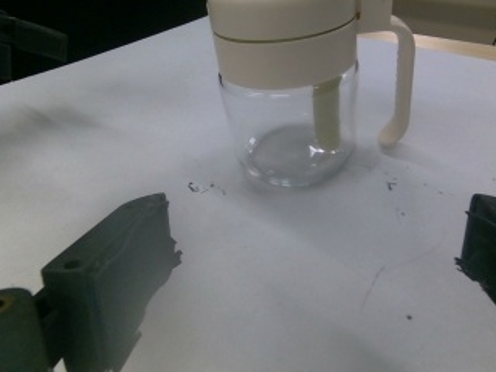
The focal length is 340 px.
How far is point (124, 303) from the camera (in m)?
0.063
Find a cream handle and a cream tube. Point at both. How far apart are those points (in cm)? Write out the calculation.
Cream handle: at (400, 82), depth ≈ 20.8 cm
Cream tube: at (327, 112), depth ≈ 18.8 cm
Difference across the image ≈ 5.3 cm
Depth difference = 20.8 - 18.8 = 2.0 cm
Total distance = √(difference across the image² + depth difference²) = √(5.3² + 2.0²) = 5.7 cm
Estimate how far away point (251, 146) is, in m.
0.205
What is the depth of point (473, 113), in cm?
26.3
